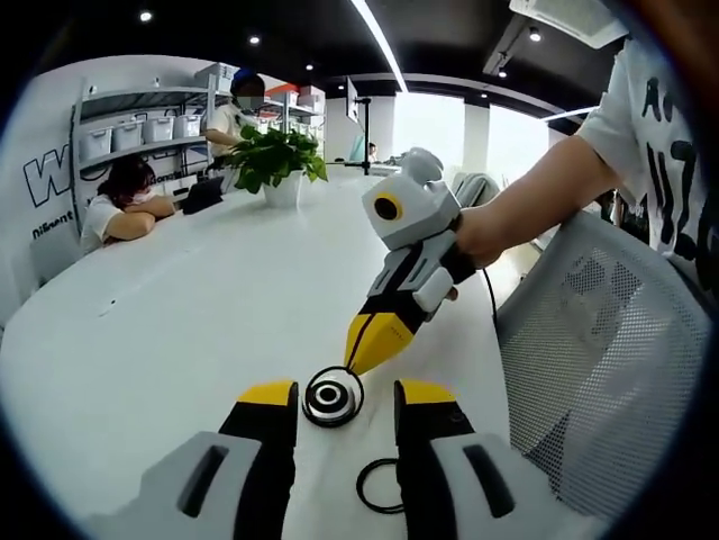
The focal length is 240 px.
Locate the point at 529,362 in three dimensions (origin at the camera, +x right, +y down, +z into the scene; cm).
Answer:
(19.2, 9.8, 20.1)

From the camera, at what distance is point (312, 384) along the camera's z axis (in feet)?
0.61

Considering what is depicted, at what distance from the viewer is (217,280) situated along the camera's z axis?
351 millimetres

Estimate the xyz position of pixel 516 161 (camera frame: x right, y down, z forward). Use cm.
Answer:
(347.2, -247.1, 391.6)

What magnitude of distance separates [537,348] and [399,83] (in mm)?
5266

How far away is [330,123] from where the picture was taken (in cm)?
468.9

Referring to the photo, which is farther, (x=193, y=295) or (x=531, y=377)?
(x=193, y=295)

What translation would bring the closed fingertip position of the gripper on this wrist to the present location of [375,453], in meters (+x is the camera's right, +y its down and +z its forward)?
(0.010, 0.075, 0.025)

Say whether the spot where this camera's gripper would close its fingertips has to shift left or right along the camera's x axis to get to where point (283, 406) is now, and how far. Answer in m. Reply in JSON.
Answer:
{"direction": "left", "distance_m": 0.034}

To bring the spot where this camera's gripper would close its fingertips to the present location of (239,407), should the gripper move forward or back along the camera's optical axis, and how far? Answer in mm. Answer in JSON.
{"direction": "back", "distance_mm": 37}

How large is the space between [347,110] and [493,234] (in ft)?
6.19

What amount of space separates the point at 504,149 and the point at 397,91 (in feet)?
8.83

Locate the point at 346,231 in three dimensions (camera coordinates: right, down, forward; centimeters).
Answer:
(-2.5, -10.3, 55.8)

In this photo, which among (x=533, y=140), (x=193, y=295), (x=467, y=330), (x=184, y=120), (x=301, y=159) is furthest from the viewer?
(x=533, y=140)

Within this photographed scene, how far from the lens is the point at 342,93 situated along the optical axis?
171.93 inches

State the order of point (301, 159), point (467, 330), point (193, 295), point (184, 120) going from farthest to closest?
point (184, 120) > point (301, 159) > point (193, 295) > point (467, 330)

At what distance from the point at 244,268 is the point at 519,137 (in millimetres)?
5797

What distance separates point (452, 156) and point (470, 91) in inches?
65.03

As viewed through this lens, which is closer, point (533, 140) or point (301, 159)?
point (301, 159)

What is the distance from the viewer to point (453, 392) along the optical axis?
0.19 meters

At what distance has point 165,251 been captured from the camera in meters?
0.47

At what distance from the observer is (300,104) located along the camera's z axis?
332.0cm

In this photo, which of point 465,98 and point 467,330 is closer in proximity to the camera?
point 467,330

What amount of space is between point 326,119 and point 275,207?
517.0cm

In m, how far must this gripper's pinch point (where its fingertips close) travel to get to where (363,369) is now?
0.04

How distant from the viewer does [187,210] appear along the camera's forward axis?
2.521 ft

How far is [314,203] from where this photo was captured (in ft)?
2.71
